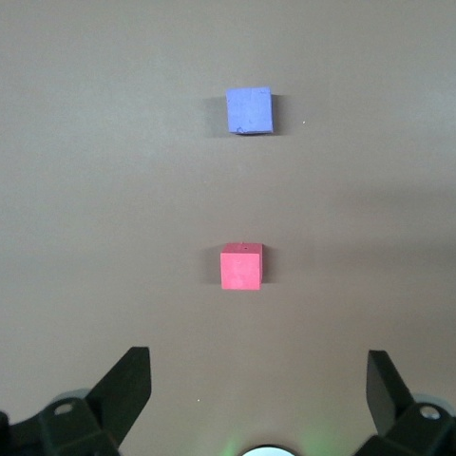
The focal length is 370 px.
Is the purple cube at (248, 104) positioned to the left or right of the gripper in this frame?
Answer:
Left
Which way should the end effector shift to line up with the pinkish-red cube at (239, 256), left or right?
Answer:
Left
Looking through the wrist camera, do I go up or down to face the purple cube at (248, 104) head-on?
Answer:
Up
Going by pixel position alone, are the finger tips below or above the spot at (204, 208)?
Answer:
Below
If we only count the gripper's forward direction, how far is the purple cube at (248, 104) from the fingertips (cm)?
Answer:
About 36.9 cm
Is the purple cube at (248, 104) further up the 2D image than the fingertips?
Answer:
Yes
